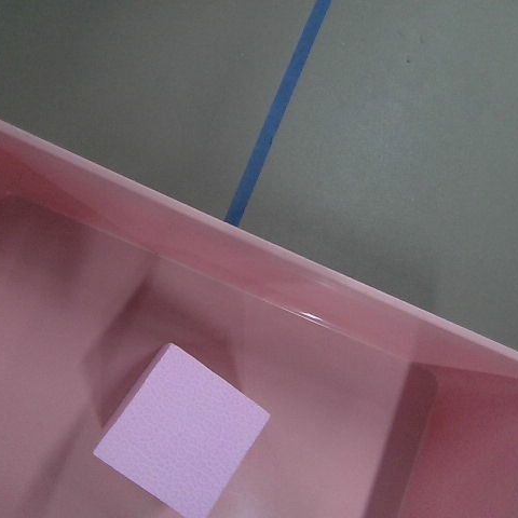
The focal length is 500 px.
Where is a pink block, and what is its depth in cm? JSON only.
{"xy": [182, 432], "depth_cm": 23.7}
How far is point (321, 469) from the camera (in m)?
0.312
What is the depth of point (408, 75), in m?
0.362
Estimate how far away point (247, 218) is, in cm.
32.6
